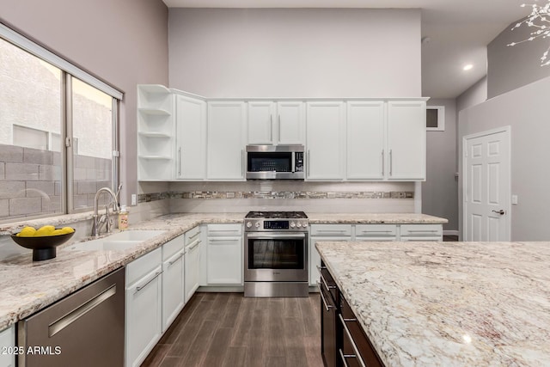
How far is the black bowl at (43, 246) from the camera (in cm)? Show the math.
Edges: (11, 237), (75, 231)
Physical span ≈ 35.4 cm
Apparent span = √((75 − 11)² + (237 − 231)²) = 64 px
Focal length ≈ 260 px
Distance = focal length × physical span / apparent span = 260 × 35.4 / 64 = 143.8 cm
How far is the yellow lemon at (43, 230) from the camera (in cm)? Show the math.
Edges: (35, 232), (54, 229)
Physical span ≈ 11.0 cm
Apparent span = √((54 − 35)² + (232 − 229)²) = 19 px
Distance = focal length × physical span / apparent span = 260 × 11.0 / 19 = 150.5 cm
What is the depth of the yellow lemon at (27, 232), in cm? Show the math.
Edges: (18, 233), (35, 232)
Physical span ≈ 9.6 cm
Apparent span = √((35 − 18)² + (233 − 232)²) = 17 px
Distance = focal length × physical span / apparent span = 260 × 9.6 / 17 = 146.8 cm
